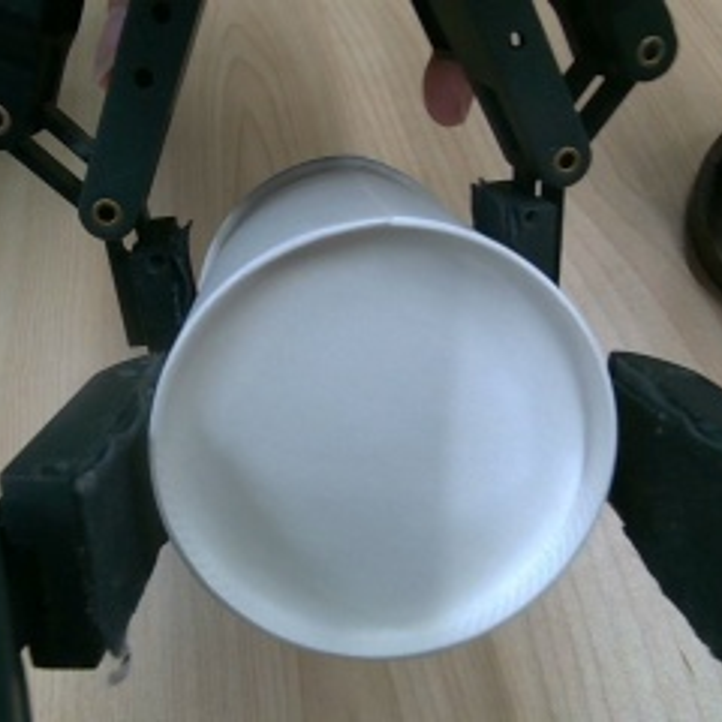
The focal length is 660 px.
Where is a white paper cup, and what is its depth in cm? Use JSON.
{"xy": [383, 416], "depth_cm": 7.7}
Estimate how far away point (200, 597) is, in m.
0.18
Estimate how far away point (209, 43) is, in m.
0.31
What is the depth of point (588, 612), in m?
0.16
